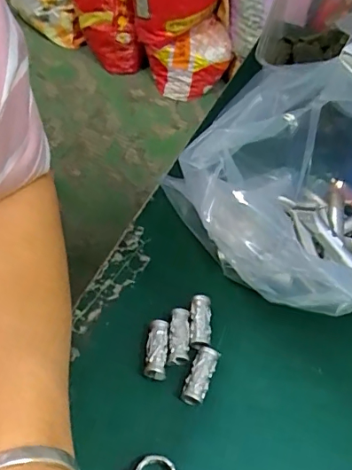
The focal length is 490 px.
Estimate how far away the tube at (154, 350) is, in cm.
28.4
